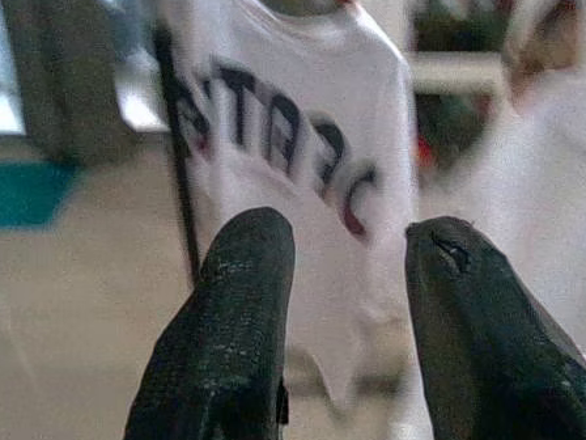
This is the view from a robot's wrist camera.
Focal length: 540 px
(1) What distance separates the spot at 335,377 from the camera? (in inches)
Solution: 28.2 inches
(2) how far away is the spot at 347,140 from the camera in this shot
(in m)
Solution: 0.529 meters
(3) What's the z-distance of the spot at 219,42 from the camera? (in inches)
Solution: 22.8 inches
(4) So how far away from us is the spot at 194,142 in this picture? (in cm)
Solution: 66.6 centimeters
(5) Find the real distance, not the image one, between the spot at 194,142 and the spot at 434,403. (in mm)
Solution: 612 millimeters
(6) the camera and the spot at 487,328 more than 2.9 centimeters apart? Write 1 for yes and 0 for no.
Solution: 1
